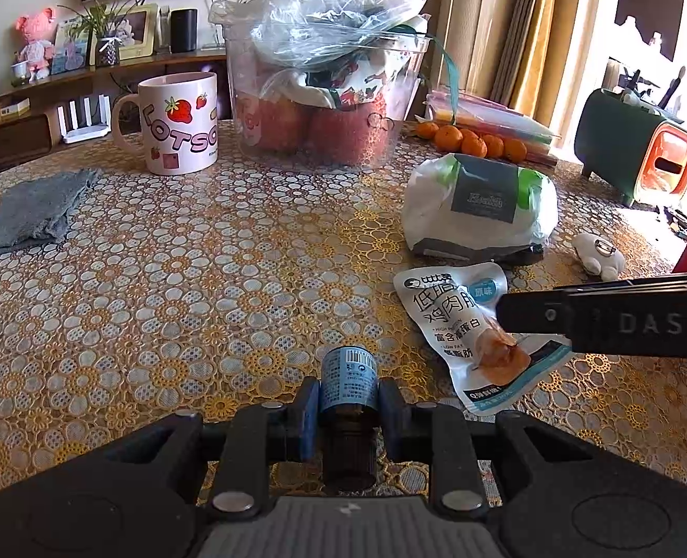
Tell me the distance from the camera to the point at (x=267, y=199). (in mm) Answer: 319
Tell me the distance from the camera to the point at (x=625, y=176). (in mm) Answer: 417
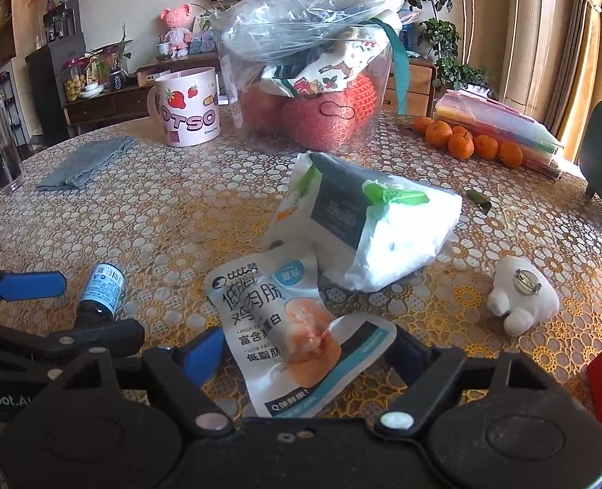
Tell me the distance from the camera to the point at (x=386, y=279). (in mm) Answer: 138
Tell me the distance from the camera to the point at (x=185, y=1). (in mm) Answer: 1443
